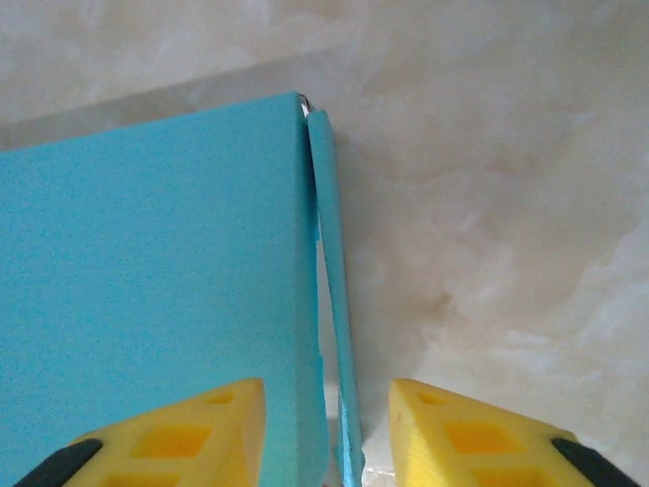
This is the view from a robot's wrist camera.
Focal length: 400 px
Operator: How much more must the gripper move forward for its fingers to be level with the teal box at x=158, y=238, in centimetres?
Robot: 5.5
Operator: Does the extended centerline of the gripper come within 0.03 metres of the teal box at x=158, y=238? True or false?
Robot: false
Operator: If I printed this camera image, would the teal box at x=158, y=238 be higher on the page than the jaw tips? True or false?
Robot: true
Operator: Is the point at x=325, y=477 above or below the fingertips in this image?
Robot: below
